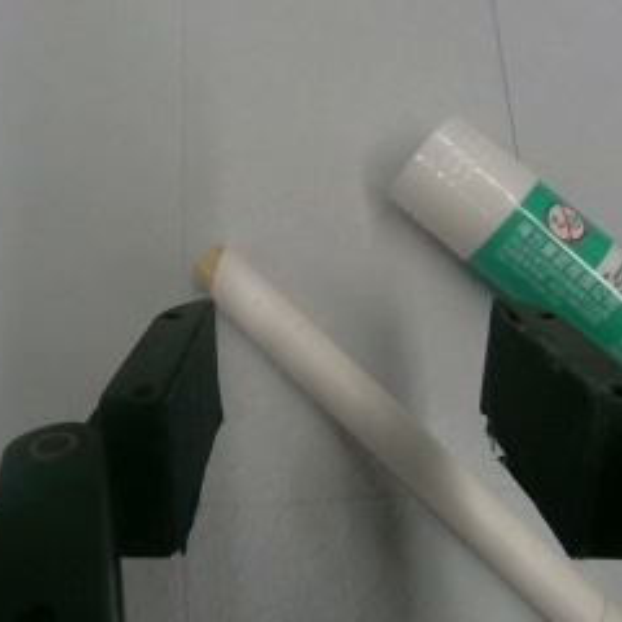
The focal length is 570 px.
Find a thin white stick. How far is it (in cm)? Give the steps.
Location: (364, 400)
Endpoints: (388, 468), (427, 426)
Apparent size = sqrt((427 - 388)^2 + (468 - 426)^2) = 57 px
Actual size ≈ 1.3 cm
Distance from the camera = focal length * actual size / apparent size = 570 * 1.3 / 57 = 13.0 cm
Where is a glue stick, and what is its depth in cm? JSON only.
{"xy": [587, 268], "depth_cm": 12.5}
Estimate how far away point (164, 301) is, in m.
0.14
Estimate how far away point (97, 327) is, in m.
0.14
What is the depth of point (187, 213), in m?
0.15
